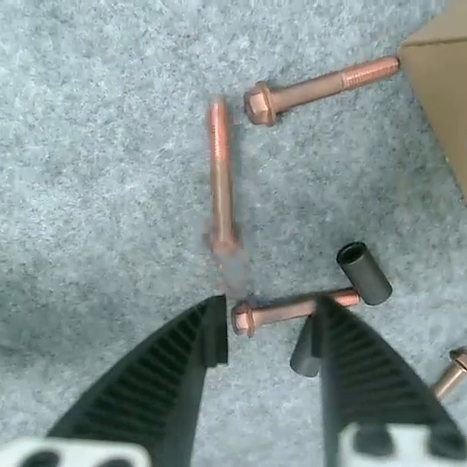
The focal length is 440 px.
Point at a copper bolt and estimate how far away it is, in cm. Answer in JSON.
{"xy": [264, 102], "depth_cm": 19.5}
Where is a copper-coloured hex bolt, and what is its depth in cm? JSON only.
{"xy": [465, 365], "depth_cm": 28.2}
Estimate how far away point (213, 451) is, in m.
0.28
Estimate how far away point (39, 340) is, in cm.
23.2
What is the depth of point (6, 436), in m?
0.25
